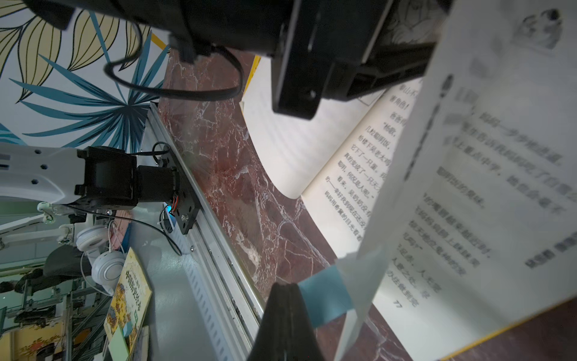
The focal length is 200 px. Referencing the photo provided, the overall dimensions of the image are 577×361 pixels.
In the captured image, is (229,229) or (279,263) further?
(229,229)

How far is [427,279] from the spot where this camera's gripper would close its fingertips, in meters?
0.088

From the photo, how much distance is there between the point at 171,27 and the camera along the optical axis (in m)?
0.072

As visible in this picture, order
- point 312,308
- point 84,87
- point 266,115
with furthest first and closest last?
point 84,87 > point 266,115 > point 312,308

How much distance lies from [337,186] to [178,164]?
35.9 cm

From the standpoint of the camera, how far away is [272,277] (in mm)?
228

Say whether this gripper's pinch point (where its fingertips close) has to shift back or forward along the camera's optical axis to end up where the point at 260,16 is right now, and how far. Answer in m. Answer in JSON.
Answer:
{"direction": "back", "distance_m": 0.029}

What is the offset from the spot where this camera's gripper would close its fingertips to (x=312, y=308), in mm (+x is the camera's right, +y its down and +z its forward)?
(14, 10, 6)

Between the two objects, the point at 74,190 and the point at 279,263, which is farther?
the point at 74,190

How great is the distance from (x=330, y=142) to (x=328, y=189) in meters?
0.038

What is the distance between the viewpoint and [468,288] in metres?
0.108

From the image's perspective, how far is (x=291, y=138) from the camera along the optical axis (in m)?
0.155

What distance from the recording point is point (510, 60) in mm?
102

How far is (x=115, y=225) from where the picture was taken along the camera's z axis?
0.673m

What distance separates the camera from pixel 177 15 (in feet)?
0.219

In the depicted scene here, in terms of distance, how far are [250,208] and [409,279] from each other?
0.180 m

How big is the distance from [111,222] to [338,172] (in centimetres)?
80.4

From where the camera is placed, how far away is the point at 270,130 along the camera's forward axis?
0.548 feet

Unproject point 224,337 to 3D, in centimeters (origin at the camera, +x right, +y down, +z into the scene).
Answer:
(-8.2, 20.6, 27.9)

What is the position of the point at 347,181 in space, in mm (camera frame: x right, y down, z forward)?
(49, 3, 156)

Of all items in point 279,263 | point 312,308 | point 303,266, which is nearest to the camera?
point 312,308

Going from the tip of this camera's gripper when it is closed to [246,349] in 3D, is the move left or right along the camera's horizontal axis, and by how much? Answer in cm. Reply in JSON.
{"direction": "left", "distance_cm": 4.6}

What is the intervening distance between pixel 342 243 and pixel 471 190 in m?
0.085

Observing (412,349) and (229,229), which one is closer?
(412,349)

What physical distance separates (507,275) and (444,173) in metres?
0.053

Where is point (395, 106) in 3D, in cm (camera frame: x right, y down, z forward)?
(7.4, -4.4, 13.5)

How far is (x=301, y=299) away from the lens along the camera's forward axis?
3.22 inches
